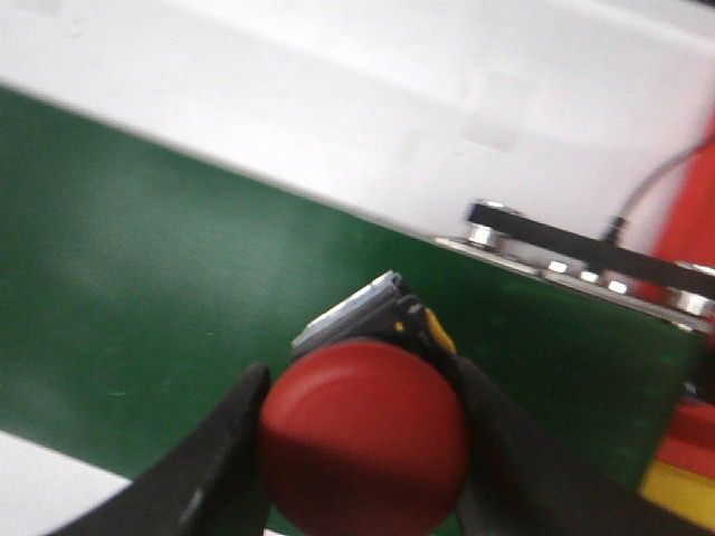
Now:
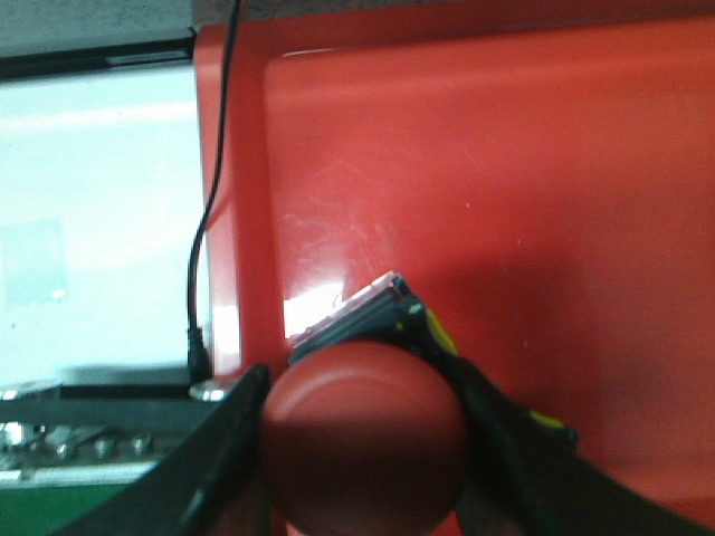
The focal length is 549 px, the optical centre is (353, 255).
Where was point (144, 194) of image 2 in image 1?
[612, 92]
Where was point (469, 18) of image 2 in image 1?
out of view
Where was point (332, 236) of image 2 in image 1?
out of view
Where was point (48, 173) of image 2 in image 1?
[540, 40]
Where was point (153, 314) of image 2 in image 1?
[578, 193]
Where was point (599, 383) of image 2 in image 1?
out of view
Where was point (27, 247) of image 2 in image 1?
[496, 94]
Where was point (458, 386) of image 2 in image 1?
on the gripper
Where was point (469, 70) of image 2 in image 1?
out of view
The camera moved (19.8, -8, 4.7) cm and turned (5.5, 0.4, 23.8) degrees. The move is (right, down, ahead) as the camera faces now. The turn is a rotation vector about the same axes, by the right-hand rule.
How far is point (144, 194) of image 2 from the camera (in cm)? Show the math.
In image 1: (612, 92)
Lens distortion: small
With the camera's turn undone = (612, 92) rotated by (-5.5, -0.4, -23.8) degrees = (525, 61)
Disparity in x = 525 − 144 = 381 px
Pixels from centre = 525 − 353 = 172 px
Depth = (focal length × move right − pixels from centre × move ahead) ÷ disparity = (549 × 19.8 − 172 × 4.7) ÷ 381 = (10870.2 − 808.4) ÷ 381 = 10061.8 ÷ 381 = 26.4 cm
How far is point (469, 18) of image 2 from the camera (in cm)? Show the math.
In image 1: out of view, so can't triangulate
Estimated depth ≈ 23.9 cm
